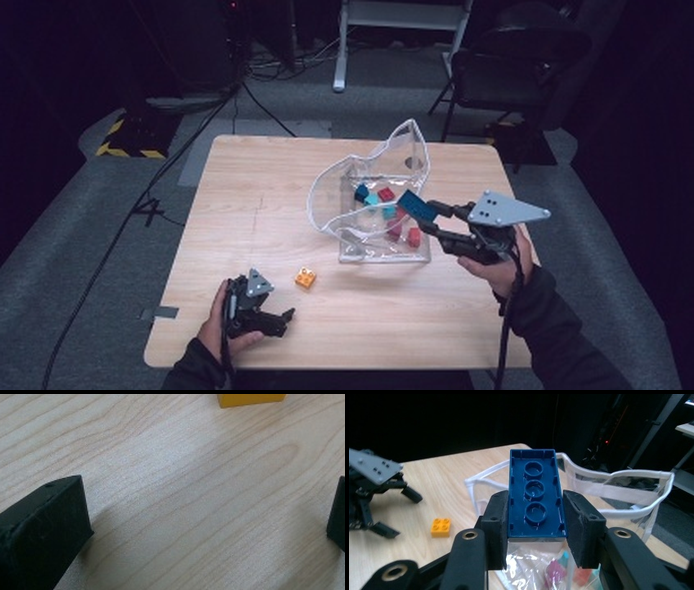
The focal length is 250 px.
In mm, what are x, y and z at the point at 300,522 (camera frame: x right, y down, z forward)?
(51, 12, 93)

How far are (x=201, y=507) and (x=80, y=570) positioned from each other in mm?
51

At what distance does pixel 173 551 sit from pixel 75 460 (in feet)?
0.191

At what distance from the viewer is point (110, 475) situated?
0.106m

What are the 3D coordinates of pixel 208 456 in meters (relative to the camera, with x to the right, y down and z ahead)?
(0.016, -0.015, 0.106)

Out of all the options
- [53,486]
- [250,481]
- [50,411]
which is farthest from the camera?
[50,411]

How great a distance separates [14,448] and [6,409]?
0.024 metres

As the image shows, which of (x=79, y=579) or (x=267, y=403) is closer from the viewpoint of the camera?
(x=79, y=579)

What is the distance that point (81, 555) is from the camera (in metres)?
0.094

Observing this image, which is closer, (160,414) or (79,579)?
(79,579)

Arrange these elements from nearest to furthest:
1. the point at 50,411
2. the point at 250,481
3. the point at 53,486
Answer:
1. the point at 53,486
2. the point at 250,481
3. the point at 50,411

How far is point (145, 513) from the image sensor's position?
0.324 feet

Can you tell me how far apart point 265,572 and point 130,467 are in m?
0.068

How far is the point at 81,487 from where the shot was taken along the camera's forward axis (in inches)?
3.20

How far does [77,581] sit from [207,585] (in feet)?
0.153

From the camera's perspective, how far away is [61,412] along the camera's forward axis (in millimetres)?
120

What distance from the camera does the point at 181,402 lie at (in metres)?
0.118

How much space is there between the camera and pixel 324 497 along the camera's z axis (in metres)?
0.096

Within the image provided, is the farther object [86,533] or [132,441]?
[132,441]

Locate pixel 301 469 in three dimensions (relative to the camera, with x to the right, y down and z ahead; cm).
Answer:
(5.6, -1.0, 10.1)

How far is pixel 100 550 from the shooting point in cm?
9.4

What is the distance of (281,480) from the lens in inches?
3.93

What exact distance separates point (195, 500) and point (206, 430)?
0.034m
